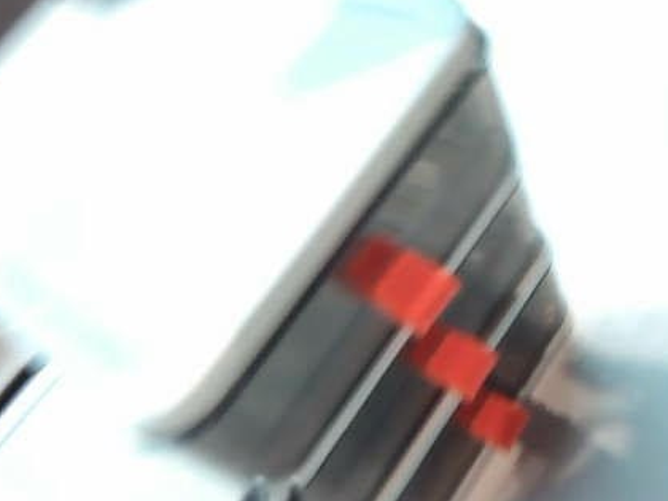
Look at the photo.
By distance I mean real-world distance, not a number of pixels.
distance from the spot at pixel (234, 207) to the spot at pixel (69, 43) is roughly 5 inches
The distance separating the spot at pixel (535, 45) and the spot at pixel (178, 228) is roughly 11 inches.
From the lens, the spot at pixel (182, 253) is about 6 inches away.
The distance from the camera to the spot at pixel (234, 207) is 7 inches.
The distance of the spot at pixel (182, 253) from the spot at pixel (562, 131) is about 9 inches.
In this photo, of the spot at pixel (69, 43) and the spot at pixel (178, 228), the one closer to the camera is the spot at pixel (178, 228).
The spot at pixel (562, 131) sits 13 inches from the camera.
